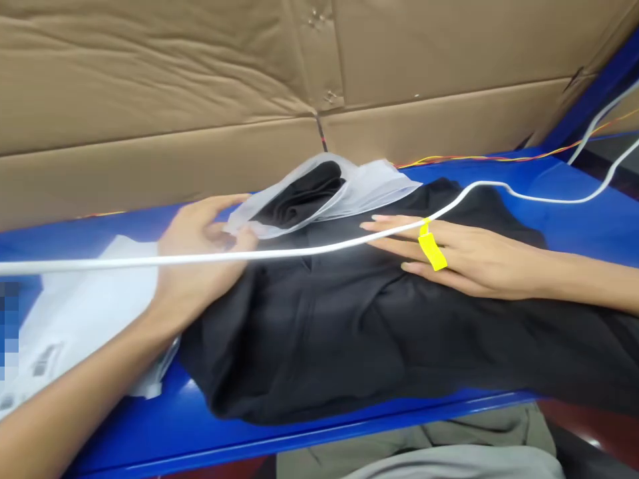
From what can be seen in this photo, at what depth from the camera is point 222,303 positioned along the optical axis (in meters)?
0.206

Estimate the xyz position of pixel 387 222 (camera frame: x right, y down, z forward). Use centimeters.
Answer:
(6.7, -2.2, 19.9)

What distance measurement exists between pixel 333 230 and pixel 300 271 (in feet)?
0.261

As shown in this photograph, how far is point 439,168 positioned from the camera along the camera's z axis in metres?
0.355

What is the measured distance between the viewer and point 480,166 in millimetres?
337

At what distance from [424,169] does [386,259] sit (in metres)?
0.277

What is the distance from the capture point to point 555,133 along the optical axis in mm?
294

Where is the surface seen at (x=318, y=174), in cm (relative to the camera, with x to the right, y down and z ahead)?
(0.0, -10.9, 26.7)

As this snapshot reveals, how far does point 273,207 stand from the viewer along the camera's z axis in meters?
0.244

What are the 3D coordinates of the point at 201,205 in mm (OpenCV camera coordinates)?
(-110, -43, 221)

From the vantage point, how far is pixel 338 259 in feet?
0.723

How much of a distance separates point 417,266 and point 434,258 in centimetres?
3.0

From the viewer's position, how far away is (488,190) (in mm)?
233

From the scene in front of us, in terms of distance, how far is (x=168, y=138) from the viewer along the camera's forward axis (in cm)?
32.7

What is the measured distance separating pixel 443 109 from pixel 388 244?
0.294 m

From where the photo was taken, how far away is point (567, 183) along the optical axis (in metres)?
0.334
